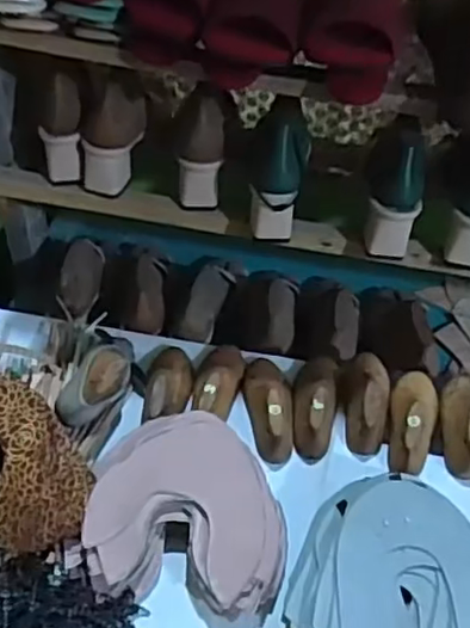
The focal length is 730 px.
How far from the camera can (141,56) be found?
75.9 centimetres

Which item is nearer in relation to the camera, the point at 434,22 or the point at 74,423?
the point at 74,423

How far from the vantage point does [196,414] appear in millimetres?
754

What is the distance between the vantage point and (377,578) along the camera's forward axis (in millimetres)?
656

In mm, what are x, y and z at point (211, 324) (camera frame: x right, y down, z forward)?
(-33, 15, 1022)

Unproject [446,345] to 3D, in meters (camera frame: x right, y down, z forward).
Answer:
(0.319, 0.049, 1.117)

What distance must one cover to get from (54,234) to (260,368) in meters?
0.53

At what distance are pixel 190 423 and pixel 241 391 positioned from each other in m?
0.12

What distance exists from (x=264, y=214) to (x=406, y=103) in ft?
0.63

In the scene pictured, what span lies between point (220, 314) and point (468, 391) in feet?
1.27

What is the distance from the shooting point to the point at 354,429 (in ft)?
2.62

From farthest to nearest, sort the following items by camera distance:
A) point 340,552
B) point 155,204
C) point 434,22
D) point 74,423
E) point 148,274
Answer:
point 148,274
point 155,204
point 434,22
point 74,423
point 340,552

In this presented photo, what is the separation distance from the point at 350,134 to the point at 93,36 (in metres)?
0.52

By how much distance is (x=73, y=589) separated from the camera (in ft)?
2.14

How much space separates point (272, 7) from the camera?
2.358 ft

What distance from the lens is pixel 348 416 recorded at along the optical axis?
81.4 cm

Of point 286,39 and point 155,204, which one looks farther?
point 155,204

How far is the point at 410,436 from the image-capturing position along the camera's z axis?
0.77 meters

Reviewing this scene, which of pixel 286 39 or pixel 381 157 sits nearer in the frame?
pixel 286 39

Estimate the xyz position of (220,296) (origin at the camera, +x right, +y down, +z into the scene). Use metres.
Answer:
(-0.022, -0.024, 1.072)

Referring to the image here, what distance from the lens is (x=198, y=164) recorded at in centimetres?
87.1

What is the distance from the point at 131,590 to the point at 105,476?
4.27 inches

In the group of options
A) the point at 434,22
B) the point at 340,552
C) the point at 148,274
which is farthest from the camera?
the point at 148,274
